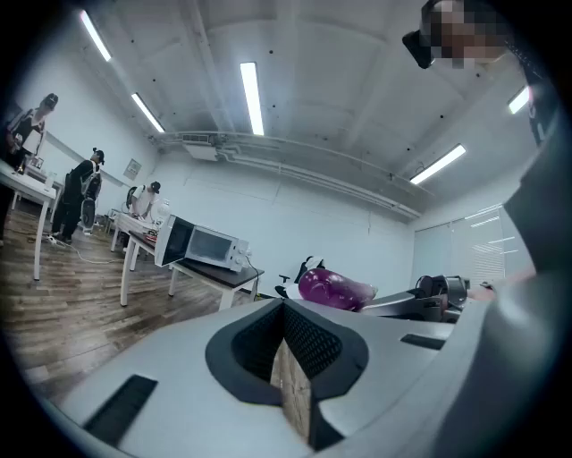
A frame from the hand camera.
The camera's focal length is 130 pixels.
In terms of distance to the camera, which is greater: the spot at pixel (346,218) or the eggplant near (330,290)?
the spot at pixel (346,218)
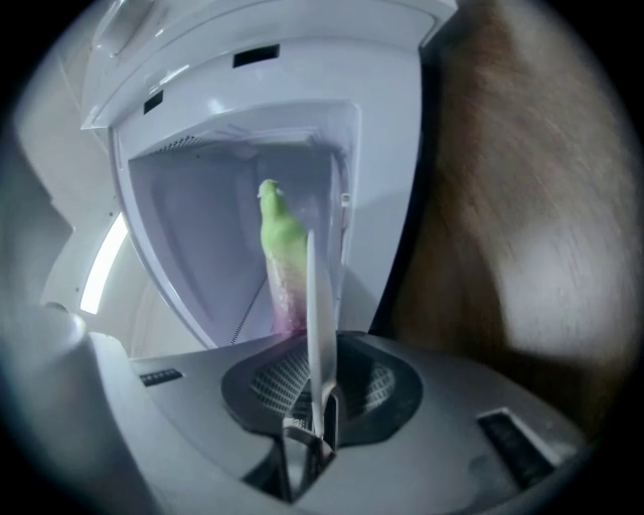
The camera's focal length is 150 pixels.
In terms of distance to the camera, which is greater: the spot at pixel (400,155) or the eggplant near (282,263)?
the eggplant near (282,263)
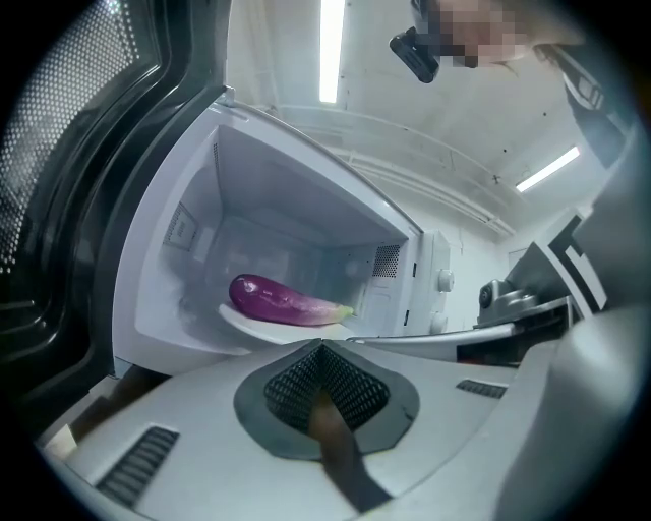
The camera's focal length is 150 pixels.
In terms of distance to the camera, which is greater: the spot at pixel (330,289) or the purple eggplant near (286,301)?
the spot at pixel (330,289)
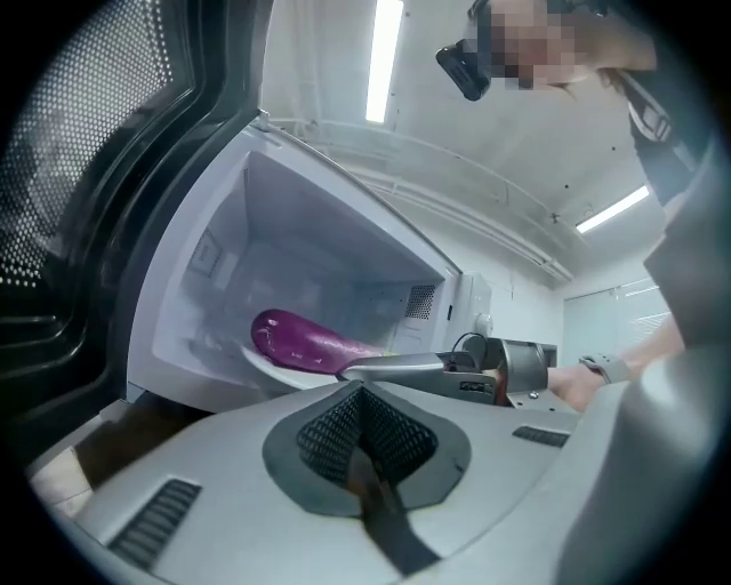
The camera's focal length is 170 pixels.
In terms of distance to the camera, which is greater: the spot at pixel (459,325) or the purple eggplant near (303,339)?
the spot at pixel (459,325)
